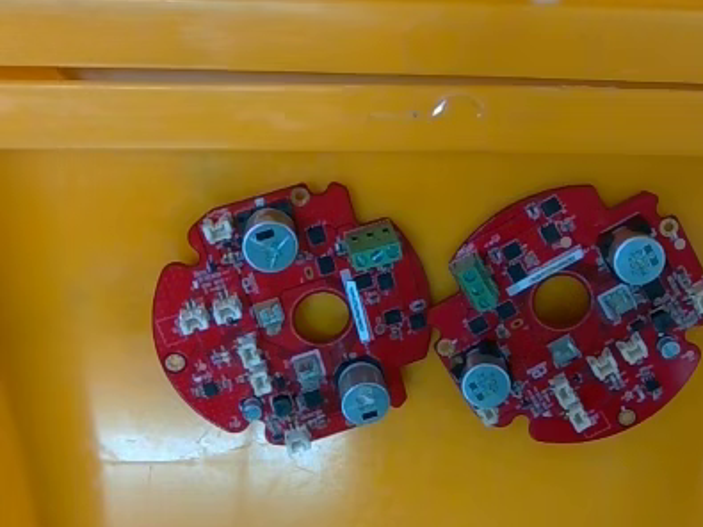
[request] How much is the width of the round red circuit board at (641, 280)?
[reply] 0.090 metres
